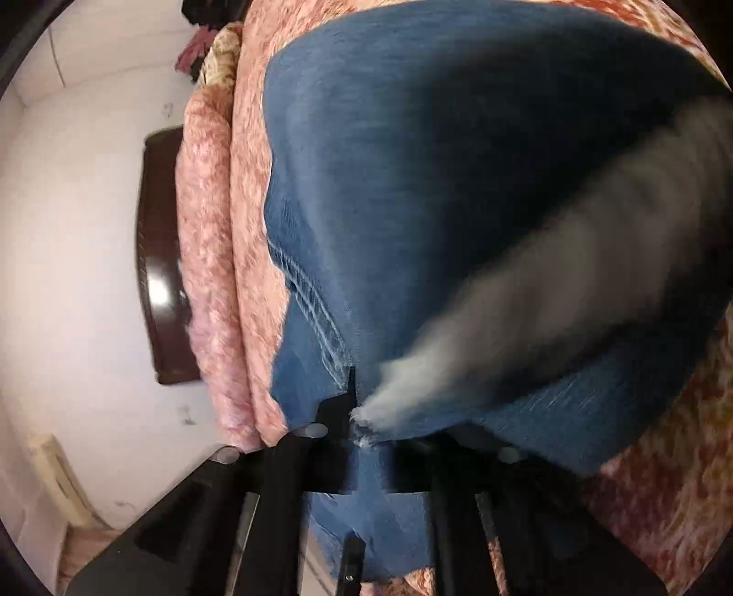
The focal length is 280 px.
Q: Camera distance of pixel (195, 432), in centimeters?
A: Around 165.5 cm.
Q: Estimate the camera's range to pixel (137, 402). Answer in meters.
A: Around 1.451 m.
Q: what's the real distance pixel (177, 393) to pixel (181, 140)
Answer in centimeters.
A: Around 180.5 cm.
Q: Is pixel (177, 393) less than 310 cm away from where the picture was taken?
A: Yes.
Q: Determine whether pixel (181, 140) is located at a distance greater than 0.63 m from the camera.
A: Yes.
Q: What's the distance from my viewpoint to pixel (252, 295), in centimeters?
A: Around 49.0 cm.
